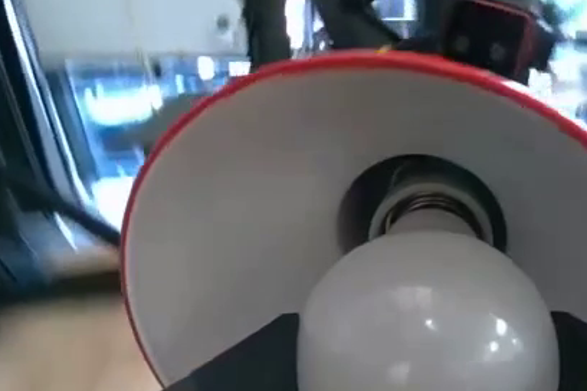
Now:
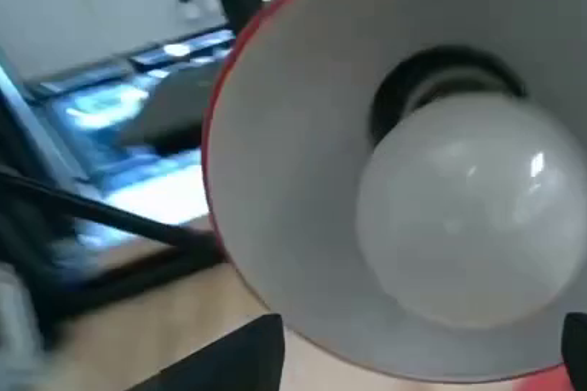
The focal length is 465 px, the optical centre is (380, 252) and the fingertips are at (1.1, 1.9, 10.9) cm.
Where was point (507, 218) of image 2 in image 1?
[460, 375]
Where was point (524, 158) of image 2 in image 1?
[487, 319]
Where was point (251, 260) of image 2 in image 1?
[162, 347]
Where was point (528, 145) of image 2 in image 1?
[493, 306]
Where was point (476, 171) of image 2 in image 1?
[435, 323]
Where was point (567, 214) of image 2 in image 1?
[527, 379]
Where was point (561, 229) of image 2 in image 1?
out of view
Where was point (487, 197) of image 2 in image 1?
[442, 350]
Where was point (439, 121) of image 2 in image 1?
[405, 256]
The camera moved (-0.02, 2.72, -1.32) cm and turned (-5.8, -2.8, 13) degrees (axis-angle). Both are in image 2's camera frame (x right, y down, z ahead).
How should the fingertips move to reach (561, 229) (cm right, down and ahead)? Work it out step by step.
In image 1: out of view, so can't triangulate
Depth ≈ 10.6 cm
Right of the camera = (x − centre x) × depth / focal length = (561 − 380) × 10.6 / 465 = 4.1 cm
Down from the camera = (y − centre y) × depth / focal length = (229 − 252) × 10.6 / 465 = -0.5 cm
Offset = (right, down, depth) − fingertips = (4.1, -0.5, 10.6) − (1.1, 1.9, 10.9) = (3.0, -2.4, -0.3) cm
Between the fingers? no
